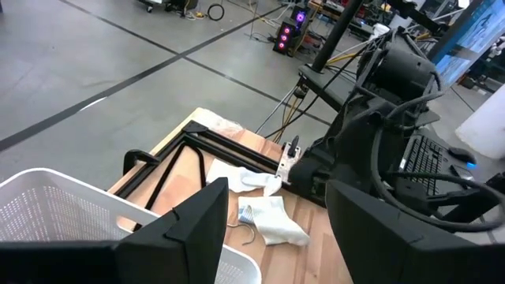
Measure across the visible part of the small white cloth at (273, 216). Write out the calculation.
Real size ≈ 12.2 cm
Edge pixels: (273, 196), (273, 244)
Size in the image = 244 − 196 = 48 px
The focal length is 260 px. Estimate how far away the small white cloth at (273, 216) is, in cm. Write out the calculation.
Depth = focal length × real size / size in the image = 260 × 12.2 / 48 = 66.1 cm
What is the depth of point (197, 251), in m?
0.068
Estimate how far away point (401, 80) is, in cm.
31.4
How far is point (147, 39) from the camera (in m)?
3.003
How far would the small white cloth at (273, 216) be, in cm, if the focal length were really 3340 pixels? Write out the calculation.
Depth = focal length × real size / size in the image = 3340 × 12.2 / 48 = 848.9 cm
